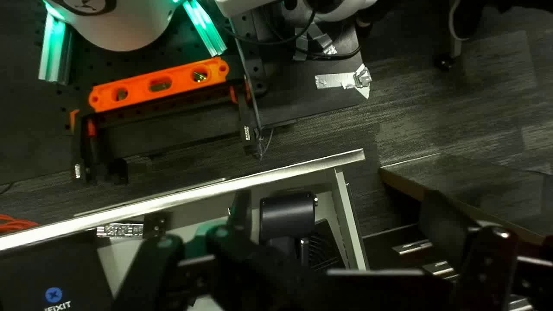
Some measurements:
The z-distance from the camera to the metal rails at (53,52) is 428 millimeters.
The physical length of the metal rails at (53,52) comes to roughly 84 millimeters.
